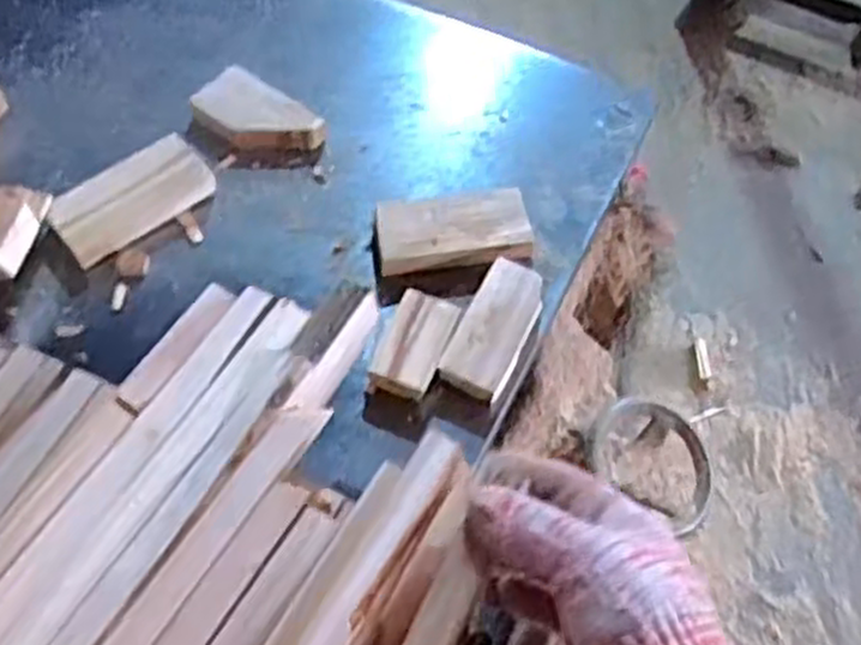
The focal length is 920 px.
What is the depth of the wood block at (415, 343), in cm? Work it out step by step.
Edge pixels: (434, 297), (390, 393)
Actual size ≈ 6.6 cm
Apparent size = √((434 − 390)² + (393 − 297)²) = 106 px
Distance from the camera = focal length × actual size / apparent size = 920 × 6.6 / 106 = 57.3 cm
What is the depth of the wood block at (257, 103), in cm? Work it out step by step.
Edge pixels: (205, 84), (314, 150)
Actual size ≈ 9.3 cm
Apparent size = √((314 − 205)² + (150 − 84)²) = 127 px
Distance from the camera = focal length × actual size / apparent size = 920 × 9.3 / 127 = 67.4 cm
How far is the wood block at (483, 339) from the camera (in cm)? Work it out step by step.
Edge pixels: (527, 268), (463, 391)
Actual size ≈ 8.8 cm
Apparent size = √((527 − 463)² + (391 − 268)²) = 139 px
Distance from the camera = focal length × actual size / apparent size = 920 × 8.8 / 139 = 58.2 cm
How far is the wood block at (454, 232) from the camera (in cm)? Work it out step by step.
Edge pixels: (375, 241), (529, 220)
Actual size ≈ 10.5 cm
Apparent size = √((529 − 375)² + (241 − 220)²) = 155 px
Distance from the camera = focal length × actual size / apparent size = 920 × 10.5 / 155 = 62.3 cm
